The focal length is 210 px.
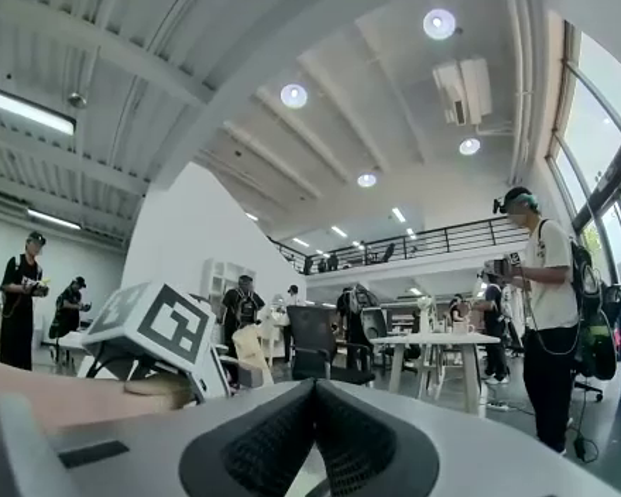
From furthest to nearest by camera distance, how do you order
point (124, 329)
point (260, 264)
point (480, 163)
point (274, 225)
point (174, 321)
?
point (274, 225) > point (480, 163) > point (260, 264) > point (174, 321) > point (124, 329)

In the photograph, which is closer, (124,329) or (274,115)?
(124,329)

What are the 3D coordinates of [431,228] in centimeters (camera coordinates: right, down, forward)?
(340.6, -65.2, 556.0)

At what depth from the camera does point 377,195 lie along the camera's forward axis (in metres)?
6.64

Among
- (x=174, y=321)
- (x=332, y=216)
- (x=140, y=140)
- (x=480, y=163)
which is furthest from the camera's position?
(x=332, y=216)

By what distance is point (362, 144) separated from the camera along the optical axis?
18.856ft

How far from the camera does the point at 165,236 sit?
259.9cm

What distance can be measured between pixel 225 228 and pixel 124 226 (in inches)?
77.37

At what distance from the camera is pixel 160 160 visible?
7.261ft

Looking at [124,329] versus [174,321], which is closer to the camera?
[124,329]

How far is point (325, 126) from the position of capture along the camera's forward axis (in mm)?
5307

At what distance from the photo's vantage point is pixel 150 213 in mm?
2343

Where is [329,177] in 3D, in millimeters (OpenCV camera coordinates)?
(622, -2395, 7032)

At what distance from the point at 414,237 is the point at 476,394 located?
5.86 meters

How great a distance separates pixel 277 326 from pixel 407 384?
2.67m

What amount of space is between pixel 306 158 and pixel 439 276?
17.111ft

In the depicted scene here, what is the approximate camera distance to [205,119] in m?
1.57

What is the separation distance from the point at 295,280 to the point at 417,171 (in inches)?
193.20

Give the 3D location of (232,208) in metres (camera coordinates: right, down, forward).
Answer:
(-1.535, -0.811, 4.089)

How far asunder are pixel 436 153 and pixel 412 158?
73.3cm

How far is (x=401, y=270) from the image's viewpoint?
5.66 m

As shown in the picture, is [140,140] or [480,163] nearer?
[140,140]

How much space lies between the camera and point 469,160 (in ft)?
16.98
